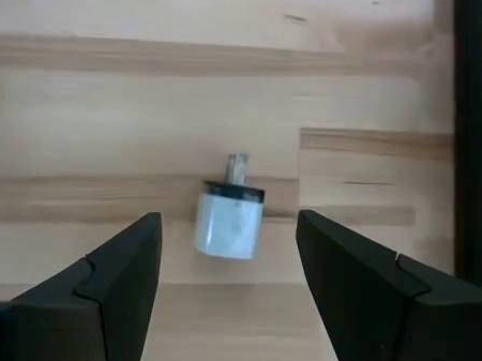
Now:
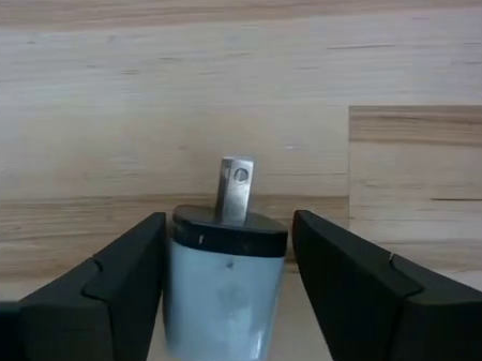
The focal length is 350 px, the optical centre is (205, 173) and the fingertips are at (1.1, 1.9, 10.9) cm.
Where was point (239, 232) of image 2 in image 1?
[242, 188]
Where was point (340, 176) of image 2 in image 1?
[294, 167]
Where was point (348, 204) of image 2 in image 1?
[299, 183]
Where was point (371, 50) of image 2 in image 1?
[312, 97]
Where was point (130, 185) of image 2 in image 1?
[170, 167]
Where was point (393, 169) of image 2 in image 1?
[324, 165]
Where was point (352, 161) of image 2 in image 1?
[301, 159]
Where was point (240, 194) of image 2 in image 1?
[241, 170]
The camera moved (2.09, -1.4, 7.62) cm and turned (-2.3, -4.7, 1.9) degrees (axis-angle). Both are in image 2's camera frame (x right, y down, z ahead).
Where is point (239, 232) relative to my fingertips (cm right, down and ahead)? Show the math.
Match in image 1: (242, 188)
Lens distortion: small
Corrected for the turn = (242, 188) rotated by (2.3, 4.7, -1.9) degrees = (272, 172)
Shift in y = 172 - 232 = -60 px
Pixels from centre = 172 - 173 = -1 px
Depth = (focal length * move down - pixels from centre * move ahead) / shift = (350 * (-1.4) - (-1) * 7.62) / (-60) = (-490 - (-7.62)) / (-60) = -482.38 / (-60) = 8.0 cm
Right of the camera = (x - centre x) * depth / focal length = (239 - 205) * 8.0 / 350 = 0.8 cm
Down from the camera = (y - centre y) * depth / focal length = (232 - 173) * 8.0 / 350 = 1.3 cm
From the fingertips = (right, down, depth) - fingertips = (0.8, 1.3, 8.0) - (1.1, 1.9, 10.9) = (-0.3, -0.6, -2.9) cm
Between the fingers? maybe
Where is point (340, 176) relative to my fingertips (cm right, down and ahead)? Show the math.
Match in image 1: (294, 167)
Lens distortion: small
Corrected for the turn = (294, 167) rotated by (2.3, 4.7, -1.9) degrees = (325, 149)
Shift in y = 149 - 176 = -27 px
Pixels from centre = 149 - 173 = -24 px
Depth = (focal length * move down - pixels from centre * move ahead) / shift = (350 * (-1.4) - (-24) * 7.62) / (-27) = (-490 - (-182.88)) / (-27) = -307.12 / (-27) = 11.4 cm
Right of the camera = (x - centre x) * depth / focal length = (340 - 205) * 11.4 / 350 = 4.4 cm
Down from the camera = (y - centre y) * depth / focal length = (176 - 173) * 11.4 / 350 = 0.1 cm
From the fingertips = (right, down, depth) - fingertips = (4.4, 0.1, 11.4) - (1.1, 1.9, 10.9) = (3.3, -1.8, 0.5) cm
Between the fingers? maybe
